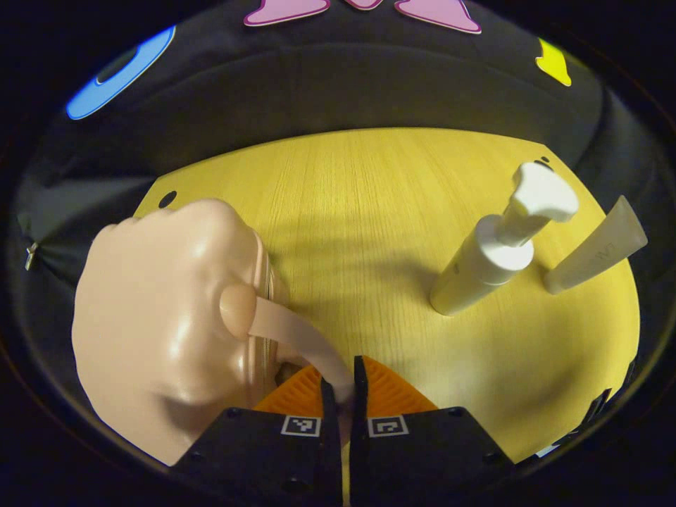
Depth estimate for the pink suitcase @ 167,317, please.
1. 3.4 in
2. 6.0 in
1

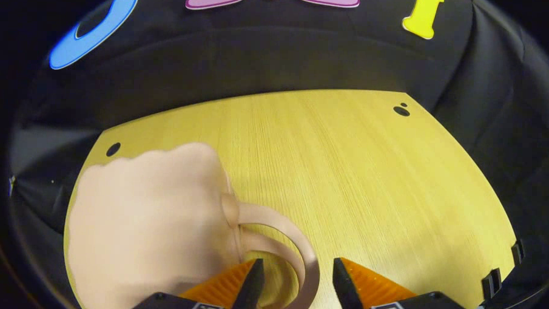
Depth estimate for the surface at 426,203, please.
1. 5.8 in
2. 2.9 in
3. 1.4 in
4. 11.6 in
4

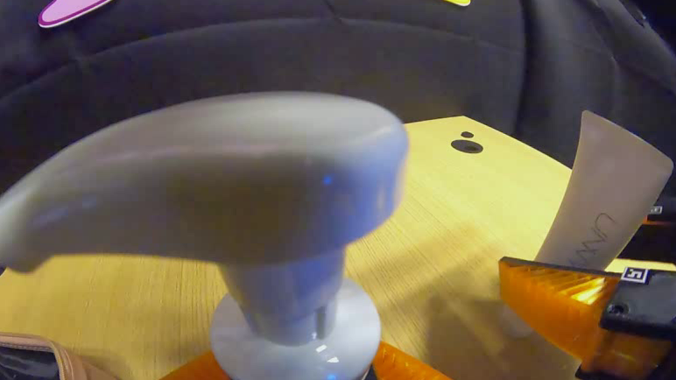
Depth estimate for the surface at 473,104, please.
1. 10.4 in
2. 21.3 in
2

